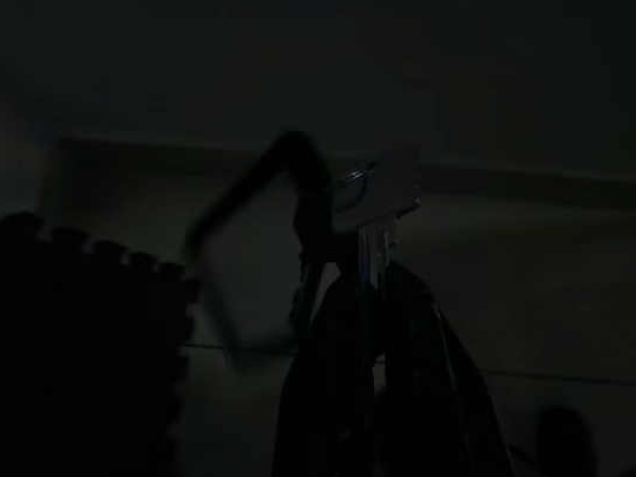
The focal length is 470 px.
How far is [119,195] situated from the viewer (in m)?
0.819

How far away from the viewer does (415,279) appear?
0.095m

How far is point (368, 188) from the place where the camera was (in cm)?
13.0

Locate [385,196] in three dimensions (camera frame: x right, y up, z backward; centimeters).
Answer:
(1.8, 1.1, -12.5)

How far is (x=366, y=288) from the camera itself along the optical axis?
0.327 ft

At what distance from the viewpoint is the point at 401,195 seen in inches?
4.84

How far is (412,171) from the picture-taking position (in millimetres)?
127

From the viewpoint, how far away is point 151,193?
2.653 ft

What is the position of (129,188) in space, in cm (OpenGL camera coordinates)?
(-32.2, 8.6, -82.0)

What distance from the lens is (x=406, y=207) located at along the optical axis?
0.121m

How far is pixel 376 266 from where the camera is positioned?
0.354 ft

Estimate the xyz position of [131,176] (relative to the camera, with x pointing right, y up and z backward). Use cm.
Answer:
(-32.0, 10.7, -82.2)
